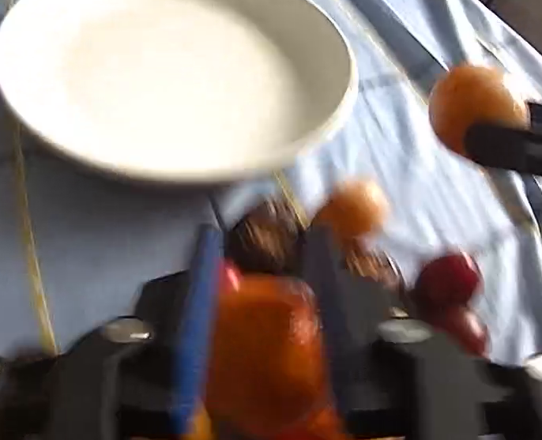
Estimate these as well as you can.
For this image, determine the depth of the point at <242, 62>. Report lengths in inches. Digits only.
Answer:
14.1
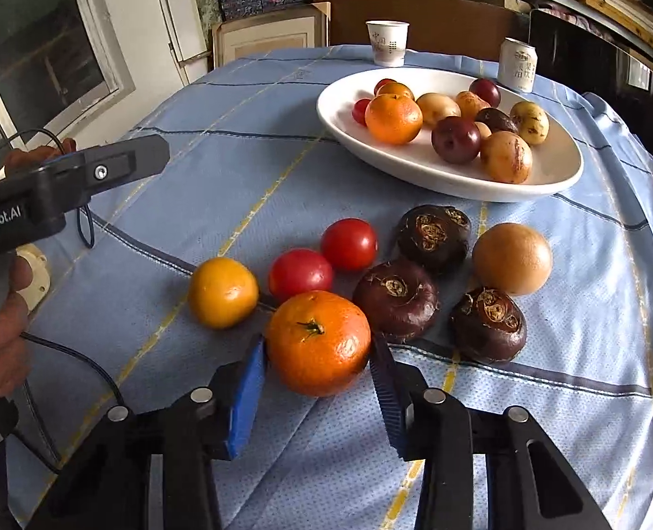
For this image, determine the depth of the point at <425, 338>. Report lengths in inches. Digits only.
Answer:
5.4
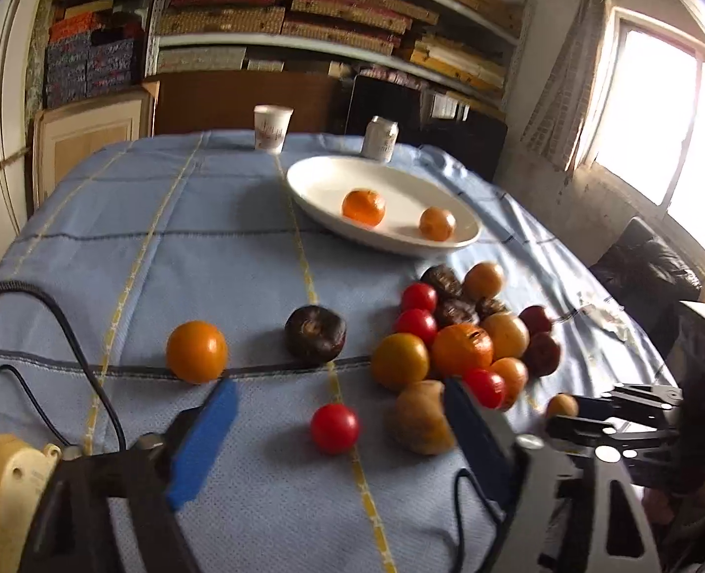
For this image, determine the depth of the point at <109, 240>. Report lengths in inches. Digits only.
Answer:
9.2
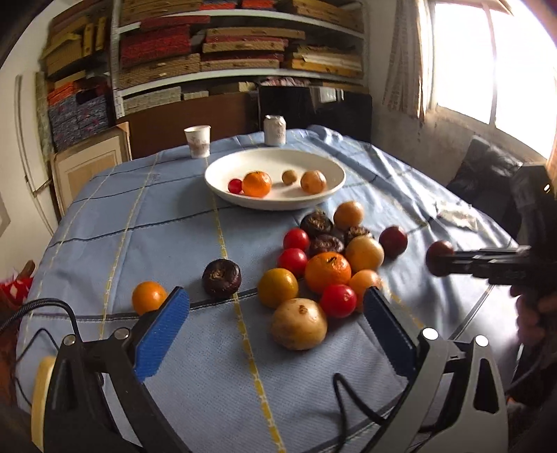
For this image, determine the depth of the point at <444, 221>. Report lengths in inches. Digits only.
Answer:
12.3
